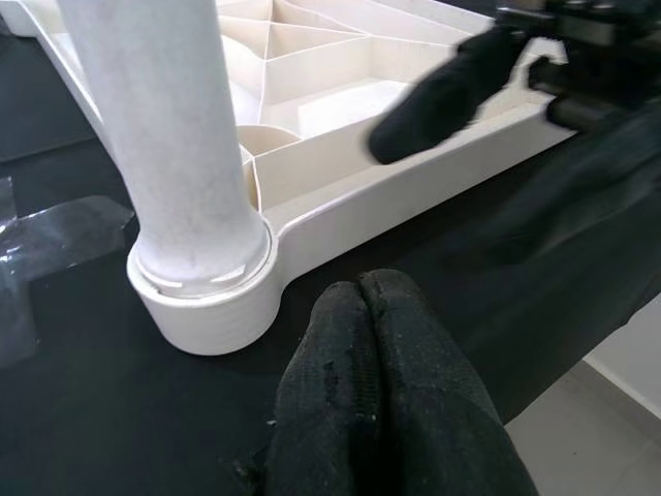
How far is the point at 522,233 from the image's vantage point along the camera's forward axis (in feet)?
0.38

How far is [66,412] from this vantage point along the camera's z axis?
0.501 feet

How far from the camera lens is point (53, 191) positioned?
0.773ft

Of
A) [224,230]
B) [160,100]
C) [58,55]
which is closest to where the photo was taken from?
[160,100]

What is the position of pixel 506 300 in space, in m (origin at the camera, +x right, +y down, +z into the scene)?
(0.082, 0.026, 0.200)

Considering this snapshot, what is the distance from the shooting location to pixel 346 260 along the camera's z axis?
0.21m

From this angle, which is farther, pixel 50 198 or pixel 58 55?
pixel 58 55

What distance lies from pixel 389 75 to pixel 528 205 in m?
0.26

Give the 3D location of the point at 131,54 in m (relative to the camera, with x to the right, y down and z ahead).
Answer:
(-0.046, -0.044, 0.096)

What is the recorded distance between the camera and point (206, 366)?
168mm

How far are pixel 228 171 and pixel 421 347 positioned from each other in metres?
0.09

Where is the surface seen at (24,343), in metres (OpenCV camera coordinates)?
(-0.127, 0.040, 0.171)

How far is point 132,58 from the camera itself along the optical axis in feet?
0.32

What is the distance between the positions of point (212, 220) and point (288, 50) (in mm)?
271

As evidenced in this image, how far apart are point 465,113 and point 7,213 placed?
23.8 centimetres

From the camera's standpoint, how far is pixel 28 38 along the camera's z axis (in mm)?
402

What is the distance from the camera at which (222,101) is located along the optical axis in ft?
0.38

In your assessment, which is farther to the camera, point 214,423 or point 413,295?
point 214,423

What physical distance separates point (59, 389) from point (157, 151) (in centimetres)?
10.8

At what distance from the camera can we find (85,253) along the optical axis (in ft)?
0.68

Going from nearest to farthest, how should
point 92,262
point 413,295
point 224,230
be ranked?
1. point 413,295
2. point 224,230
3. point 92,262

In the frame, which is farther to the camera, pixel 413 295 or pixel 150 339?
pixel 150 339

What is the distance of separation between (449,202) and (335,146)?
0.07 meters
